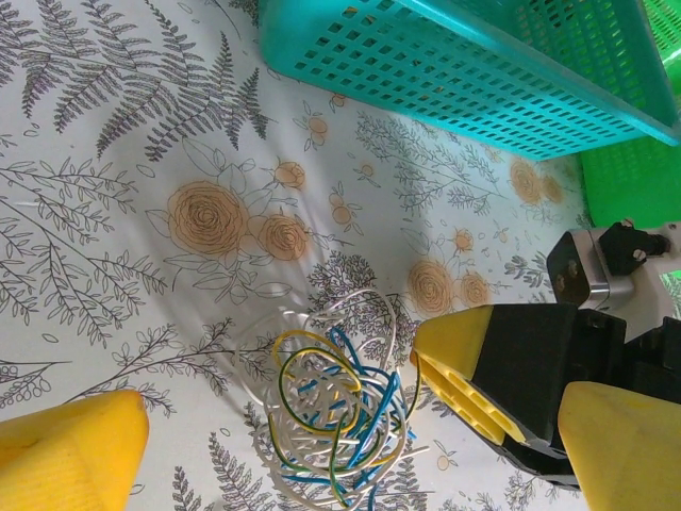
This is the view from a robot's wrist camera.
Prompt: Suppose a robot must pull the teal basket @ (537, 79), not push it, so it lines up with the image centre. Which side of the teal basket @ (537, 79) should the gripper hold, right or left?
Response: left

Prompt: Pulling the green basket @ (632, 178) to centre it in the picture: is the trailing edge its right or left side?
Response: right

